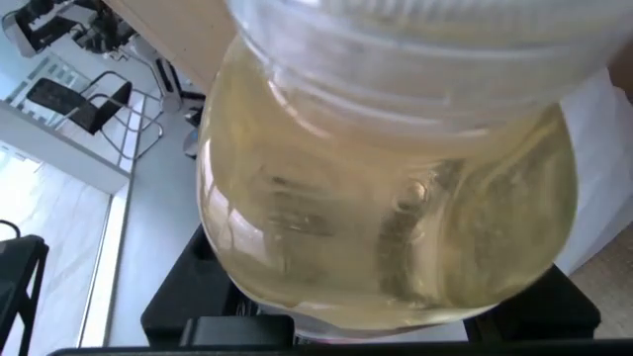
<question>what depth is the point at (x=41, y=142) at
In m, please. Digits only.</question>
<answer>2.243</answer>
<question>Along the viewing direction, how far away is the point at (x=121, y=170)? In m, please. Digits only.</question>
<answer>2.459</answer>
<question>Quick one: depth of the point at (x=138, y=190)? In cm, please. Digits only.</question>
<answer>227.1</answer>
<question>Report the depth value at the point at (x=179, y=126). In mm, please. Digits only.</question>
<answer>2472</answer>
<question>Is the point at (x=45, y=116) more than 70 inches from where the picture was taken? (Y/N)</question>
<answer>Y.</answer>
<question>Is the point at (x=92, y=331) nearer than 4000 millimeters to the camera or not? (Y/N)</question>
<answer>Y.</answer>
